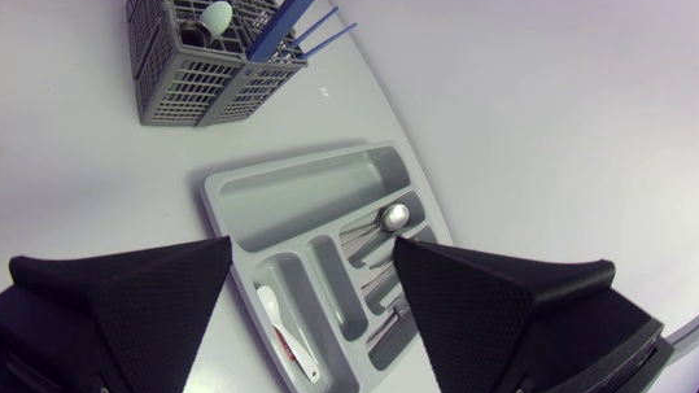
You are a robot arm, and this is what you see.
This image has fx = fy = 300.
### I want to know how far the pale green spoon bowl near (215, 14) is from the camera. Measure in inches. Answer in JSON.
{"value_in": 7}

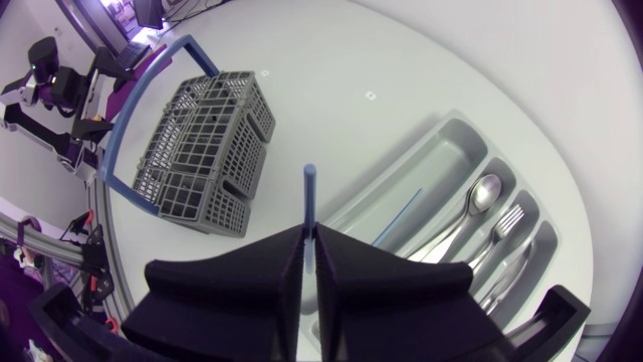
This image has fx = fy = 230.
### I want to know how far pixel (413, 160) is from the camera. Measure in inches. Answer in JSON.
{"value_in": 11}

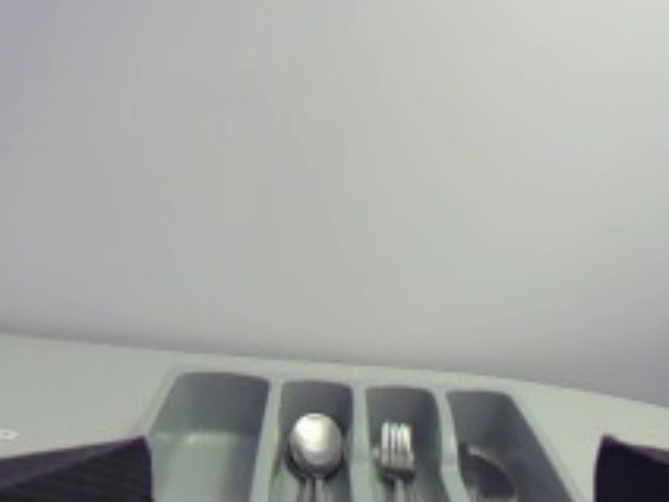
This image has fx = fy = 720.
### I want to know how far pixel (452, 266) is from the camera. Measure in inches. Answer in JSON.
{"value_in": 32}

